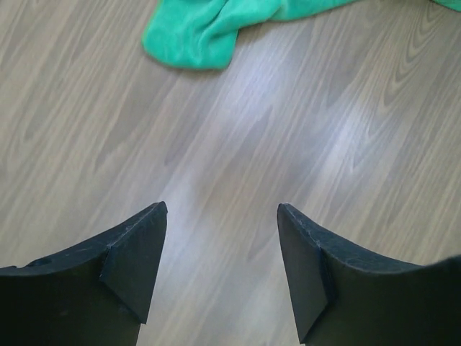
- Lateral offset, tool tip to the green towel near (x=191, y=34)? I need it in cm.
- left by 4.3cm
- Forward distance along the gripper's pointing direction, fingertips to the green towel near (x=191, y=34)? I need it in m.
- roughly 0.262m
